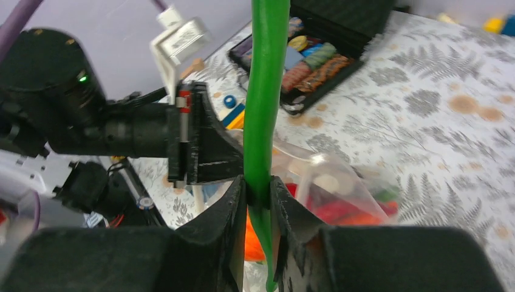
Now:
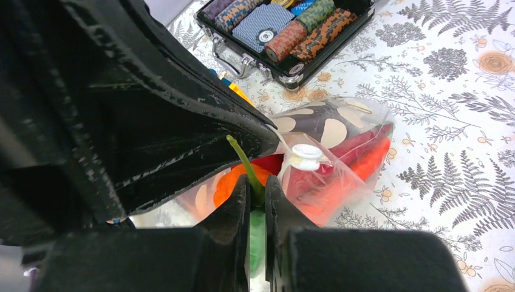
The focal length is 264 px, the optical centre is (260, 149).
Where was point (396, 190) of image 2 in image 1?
hidden
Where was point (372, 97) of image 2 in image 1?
[358, 125]
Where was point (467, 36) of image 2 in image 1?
[443, 81]
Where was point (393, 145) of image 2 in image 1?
[368, 165]
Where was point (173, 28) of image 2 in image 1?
[209, 62]
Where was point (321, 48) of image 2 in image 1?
[320, 85]
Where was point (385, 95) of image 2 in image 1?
[369, 125]
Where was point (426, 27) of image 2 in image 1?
[410, 72]
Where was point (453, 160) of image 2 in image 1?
[415, 180]
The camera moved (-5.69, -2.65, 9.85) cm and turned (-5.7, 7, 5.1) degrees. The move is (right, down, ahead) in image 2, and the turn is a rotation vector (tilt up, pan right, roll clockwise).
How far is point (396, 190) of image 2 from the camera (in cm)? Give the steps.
Match in image 1: hidden, so can't triangulate
Depth ≈ 33.8 cm
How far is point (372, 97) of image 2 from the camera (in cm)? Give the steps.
Match in image 1: (358, 125)
Lens distortion: small
Without the rotation = (358, 125) rotated by (5.7, -7, -5.1) degrees = (320, 92)
Shift in x = 320 − 372 = -52 px
Pixels from centre = 320 − 260 = 60 px
Depth = (focal length × move right − pixels from centre × move ahead) ÷ shift = (264 × (-5.69) − 60 × 9.85) ÷ (-52) = (-1502.16 − 591) ÷ (-52) = -2093.16 ÷ (-52) = 40.3 cm
